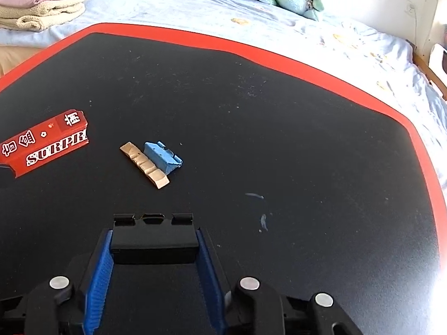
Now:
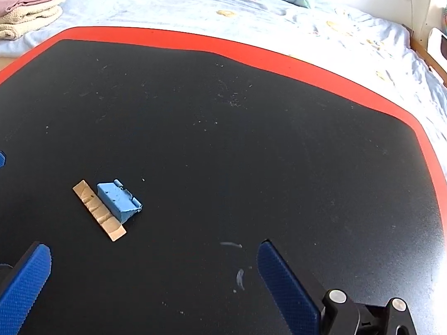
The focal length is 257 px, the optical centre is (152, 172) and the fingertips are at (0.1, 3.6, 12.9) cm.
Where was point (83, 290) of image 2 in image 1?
[134, 227]
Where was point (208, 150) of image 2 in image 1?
[232, 126]
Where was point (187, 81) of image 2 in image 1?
[211, 73]
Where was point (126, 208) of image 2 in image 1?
[170, 161]
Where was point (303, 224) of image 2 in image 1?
[311, 187]
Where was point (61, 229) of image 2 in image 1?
[113, 179]
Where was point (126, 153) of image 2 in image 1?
[164, 124]
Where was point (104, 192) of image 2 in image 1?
[151, 149]
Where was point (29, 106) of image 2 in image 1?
[70, 84]
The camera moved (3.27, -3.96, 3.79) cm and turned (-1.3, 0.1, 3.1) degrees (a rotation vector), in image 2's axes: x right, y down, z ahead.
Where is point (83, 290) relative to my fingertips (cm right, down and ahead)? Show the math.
In image 1: (134, 227)
Lens distortion: too large to triangulate
Depth ≈ 15.2 cm
Right of the camera ≈ -4.5 cm
Down from the camera ≈ 7.7 cm
From the fingertips = (right, down, depth) − fingertips = (-4.5, 7.7, 15.2) − (0.1, 3.6, 12.9) = (-4.6, 4.1, 2.3) cm
Would the fingertips close on that exact spot? no
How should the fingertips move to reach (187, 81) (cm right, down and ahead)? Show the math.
In image 1: (211, 73)
Lens distortion: too large to triangulate
Depth ≈ 29.2 cm
Right of the camera ≈ 4.2 cm
Down from the camera ≈ -11.0 cm
From the fingertips = (right, down, depth) − fingertips = (4.2, -11.0, 29.2) − (0.1, 3.6, 12.9) = (4.1, -14.6, 16.3) cm
Would the fingertips close on that exact spot? no
